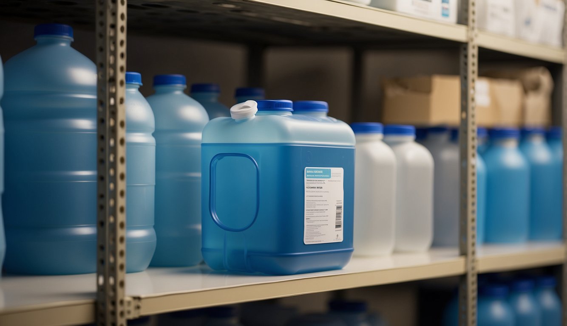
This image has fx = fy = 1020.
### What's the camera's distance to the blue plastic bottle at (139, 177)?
approximately 1.67 m

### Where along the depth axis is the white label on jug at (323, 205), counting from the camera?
approximately 1.71 m

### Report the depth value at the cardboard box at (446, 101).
approximately 2.22 m

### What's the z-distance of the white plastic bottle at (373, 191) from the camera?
approximately 1.93 m

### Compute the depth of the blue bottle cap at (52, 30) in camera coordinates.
approximately 1.63 m

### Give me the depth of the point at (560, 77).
approximately 2.38 m

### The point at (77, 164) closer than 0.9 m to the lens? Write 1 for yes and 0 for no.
0

